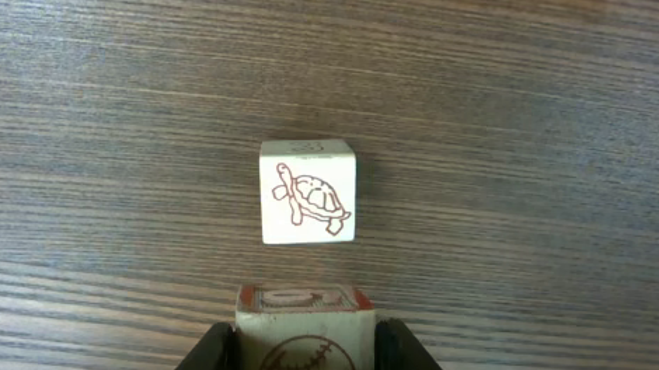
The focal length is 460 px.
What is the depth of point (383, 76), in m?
0.165
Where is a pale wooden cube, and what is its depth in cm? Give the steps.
Position in the image: (304, 327)
Edges: (242, 362), (374, 360)
Apparent span = √((374 - 242)² + (362 - 360)²) = 132 px
Real span ≈ 2.7 cm
Distance = focal length × real span / apparent span = 460 × 2.7 / 132 = 9.4 cm
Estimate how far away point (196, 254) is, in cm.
17.9
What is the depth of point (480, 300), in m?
0.191
